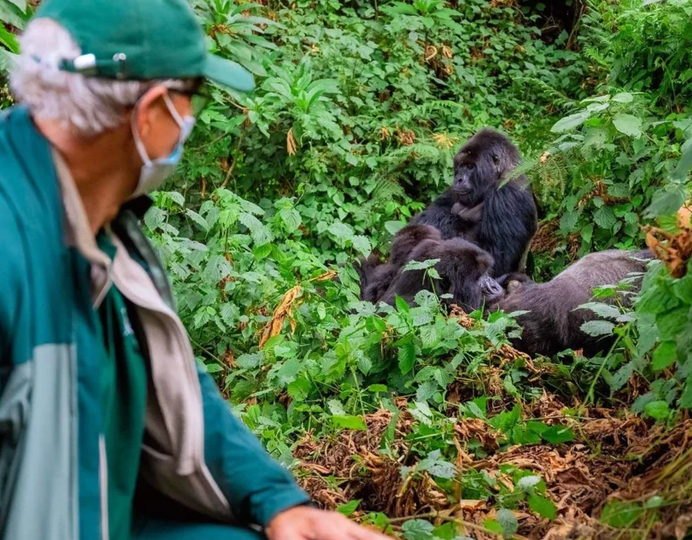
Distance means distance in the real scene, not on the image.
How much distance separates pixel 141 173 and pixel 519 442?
6.80 feet

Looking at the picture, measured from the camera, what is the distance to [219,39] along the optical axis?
249 inches

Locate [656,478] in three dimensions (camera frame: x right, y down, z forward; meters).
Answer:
(0.83, 0.56, 2.53)

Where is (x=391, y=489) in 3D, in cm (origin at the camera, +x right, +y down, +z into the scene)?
(14, 71, 302)

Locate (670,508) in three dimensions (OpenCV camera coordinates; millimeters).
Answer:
(797, 586, 2323)

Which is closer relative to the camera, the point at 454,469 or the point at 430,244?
the point at 454,469

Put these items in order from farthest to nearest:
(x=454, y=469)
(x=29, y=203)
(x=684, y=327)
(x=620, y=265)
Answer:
(x=620, y=265) → (x=454, y=469) → (x=684, y=327) → (x=29, y=203)

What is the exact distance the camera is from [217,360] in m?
4.59

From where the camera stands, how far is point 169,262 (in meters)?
4.63

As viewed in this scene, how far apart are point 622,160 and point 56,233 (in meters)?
4.52

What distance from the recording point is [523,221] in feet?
20.8

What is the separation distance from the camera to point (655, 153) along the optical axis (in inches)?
210

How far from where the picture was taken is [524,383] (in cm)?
388

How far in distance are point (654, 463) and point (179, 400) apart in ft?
5.49

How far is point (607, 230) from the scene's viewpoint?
5672mm

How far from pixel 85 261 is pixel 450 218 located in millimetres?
5211

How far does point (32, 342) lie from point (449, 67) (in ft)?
24.4

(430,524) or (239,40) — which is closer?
(430,524)

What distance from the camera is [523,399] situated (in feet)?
12.4

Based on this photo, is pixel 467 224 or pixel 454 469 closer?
pixel 454 469

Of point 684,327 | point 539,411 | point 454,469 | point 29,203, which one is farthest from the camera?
point 539,411

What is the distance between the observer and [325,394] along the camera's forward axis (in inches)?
154

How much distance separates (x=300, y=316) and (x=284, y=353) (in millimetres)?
429
